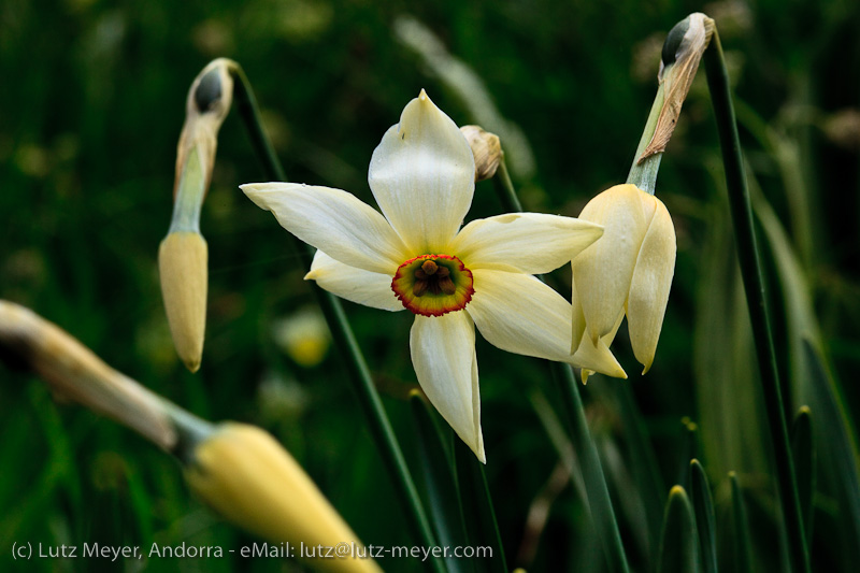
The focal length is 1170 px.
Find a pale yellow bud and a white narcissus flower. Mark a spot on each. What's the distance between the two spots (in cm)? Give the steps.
Pale yellow bud: pixel (624, 272), depth ≈ 16.5 cm
White narcissus flower: pixel (442, 259), depth ≈ 18.6 cm
Gap in the image plane ≈ 2.5 cm
Depth gap = 18.6 − 16.5 = 2.1 cm
Straight-line distance = √(gap in the image plane² + depth gap²) = √(2.5² + 2.1²) = 3.3 cm
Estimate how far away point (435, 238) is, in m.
0.181
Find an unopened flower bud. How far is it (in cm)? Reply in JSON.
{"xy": [271, 496], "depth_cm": 13.9}
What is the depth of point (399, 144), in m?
0.174
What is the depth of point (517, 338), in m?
0.177
